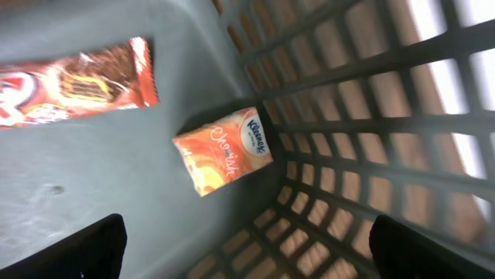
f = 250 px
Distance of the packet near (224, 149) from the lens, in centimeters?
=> Roughly 21.1 centimeters.
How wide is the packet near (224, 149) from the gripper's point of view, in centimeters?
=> Roughly 7.2 centimeters.
